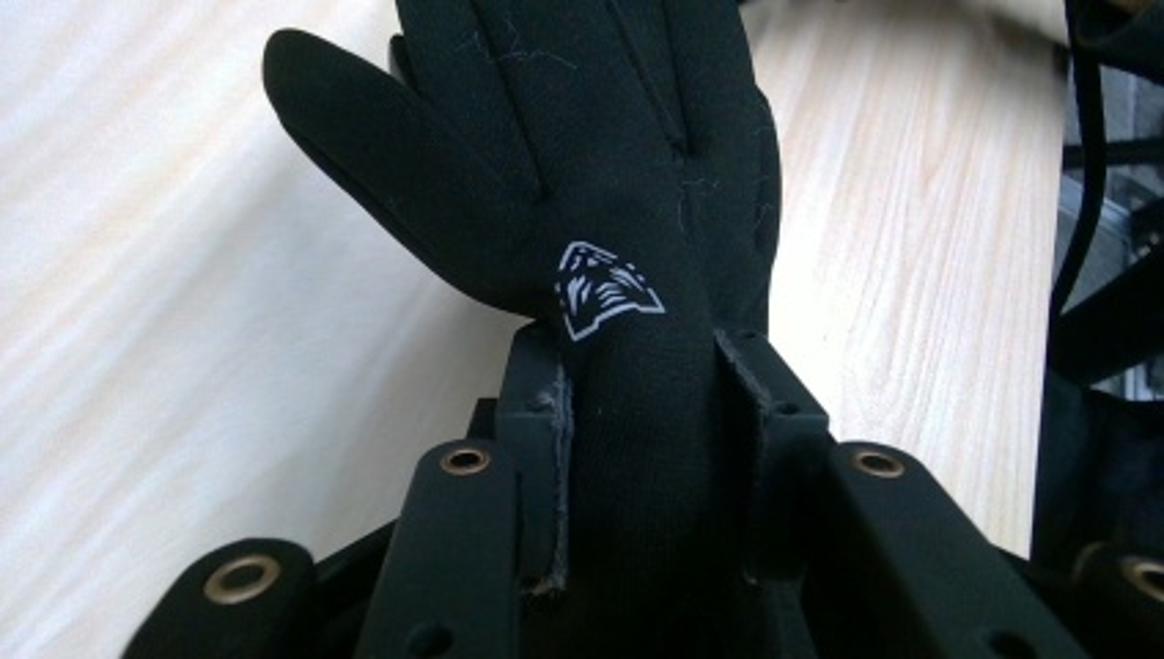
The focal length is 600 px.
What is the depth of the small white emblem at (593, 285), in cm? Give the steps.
True size ~ 1.3 cm
Edges: (558, 299), (635, 271)
Apparent size = sqrt((635 - 558)**2 + (299 - 271)**2) = 82 px
Depth = focal length * true size / apparent size = 600 * 1.3 / 82 = 9.5 cm
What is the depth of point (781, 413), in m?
0.078
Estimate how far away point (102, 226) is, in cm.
17.2
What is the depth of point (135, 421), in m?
0.158
